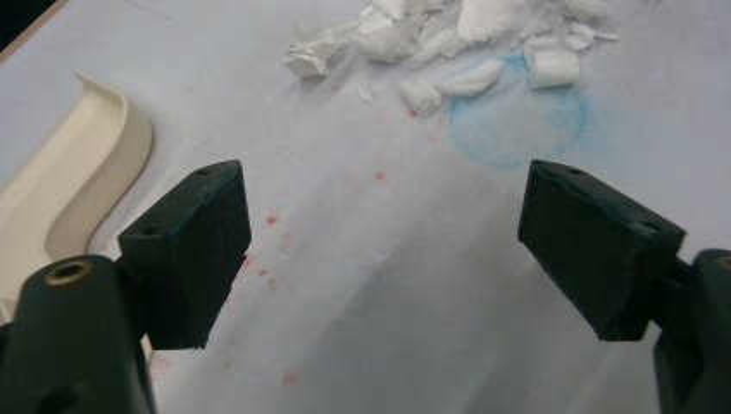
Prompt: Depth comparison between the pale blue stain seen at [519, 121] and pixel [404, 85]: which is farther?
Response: Probably pixel [404, 85].

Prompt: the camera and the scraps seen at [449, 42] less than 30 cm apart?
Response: Yep.

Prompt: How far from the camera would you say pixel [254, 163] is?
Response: About 16.4 cm.

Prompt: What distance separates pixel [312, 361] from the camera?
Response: I'd say 11.8 cm.

